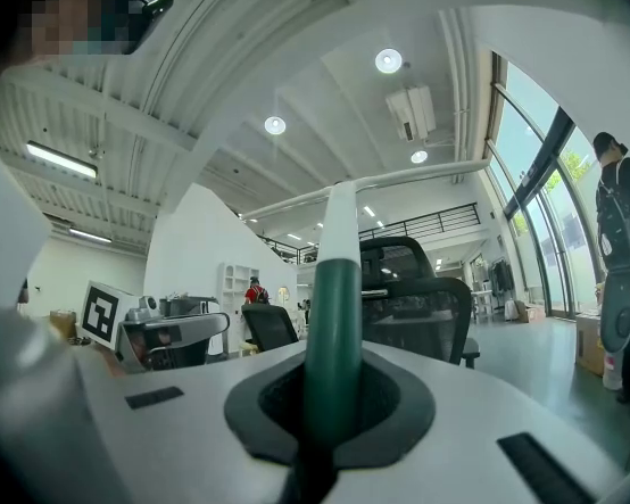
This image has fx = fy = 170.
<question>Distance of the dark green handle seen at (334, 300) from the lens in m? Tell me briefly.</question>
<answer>Close to 0.08 m.</answer>
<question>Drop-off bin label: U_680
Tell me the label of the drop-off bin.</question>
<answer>U_680</answer>
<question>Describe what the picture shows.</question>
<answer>A wide-angle view from a gripper shows a green and white post-like object up close, with black mesh chairs, a few people and tall windows in a white, high-ceilinged room behind it.</answer>
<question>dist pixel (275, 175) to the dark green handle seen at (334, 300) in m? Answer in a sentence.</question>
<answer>It's about 6.13 m.</answer>
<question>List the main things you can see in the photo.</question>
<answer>office chairs, green and white post, black-and-white marker, ceiling lights, windows, people</answer>
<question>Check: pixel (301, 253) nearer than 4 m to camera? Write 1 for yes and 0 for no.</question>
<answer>0</answer>
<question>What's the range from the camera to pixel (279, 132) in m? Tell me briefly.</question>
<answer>Depth: 3.62 m.</answer>
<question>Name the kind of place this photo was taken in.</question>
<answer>a bright indoor workspace</answer>
